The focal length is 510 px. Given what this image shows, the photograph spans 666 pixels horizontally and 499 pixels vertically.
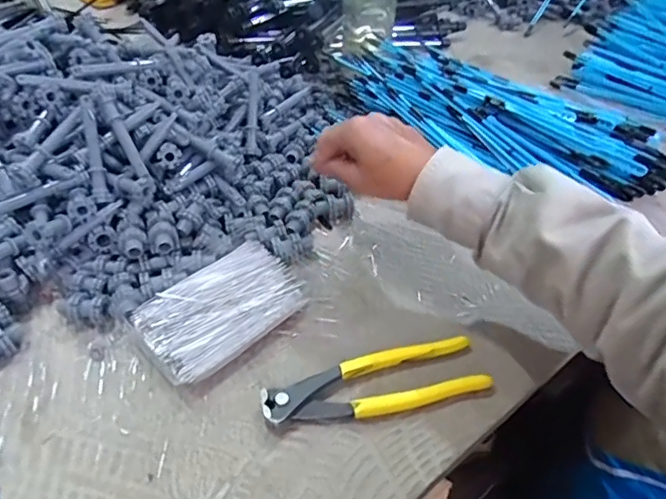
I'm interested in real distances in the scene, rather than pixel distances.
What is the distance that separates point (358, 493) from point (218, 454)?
0.097 m

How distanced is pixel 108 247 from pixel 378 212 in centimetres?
25.7

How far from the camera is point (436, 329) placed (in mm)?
418

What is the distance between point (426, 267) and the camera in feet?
1.539

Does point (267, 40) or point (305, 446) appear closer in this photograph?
point (305, 446)

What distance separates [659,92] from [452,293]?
17.13 inches

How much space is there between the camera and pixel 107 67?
0.505 metres

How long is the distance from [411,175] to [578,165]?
21.5 cm

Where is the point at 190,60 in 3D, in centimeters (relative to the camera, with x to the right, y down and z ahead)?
(-14.9, -19.8, 53.0)

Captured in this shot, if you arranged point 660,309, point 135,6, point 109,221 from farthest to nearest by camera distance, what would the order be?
point 135,6
point 109,221
point 660,309

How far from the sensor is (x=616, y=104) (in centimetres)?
66.4

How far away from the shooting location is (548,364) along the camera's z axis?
0.403m

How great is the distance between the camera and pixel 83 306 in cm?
40.4

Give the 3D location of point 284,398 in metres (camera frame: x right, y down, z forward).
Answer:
(-0.034, 0.105, 0.357)

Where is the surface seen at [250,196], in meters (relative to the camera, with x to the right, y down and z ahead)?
(-0.082, -0.053, 0.504)

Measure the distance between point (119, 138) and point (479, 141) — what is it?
0.349 metres

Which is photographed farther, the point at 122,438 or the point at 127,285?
the point at 127,285

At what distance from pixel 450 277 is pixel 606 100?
399 millimetres

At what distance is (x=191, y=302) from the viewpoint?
40.4 cm

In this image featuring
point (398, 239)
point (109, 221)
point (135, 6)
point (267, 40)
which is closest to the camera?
point (109, 221)

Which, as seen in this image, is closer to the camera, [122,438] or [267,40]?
[122,438]

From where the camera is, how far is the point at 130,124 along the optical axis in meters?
0.474

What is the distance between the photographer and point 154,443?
13.61 inches
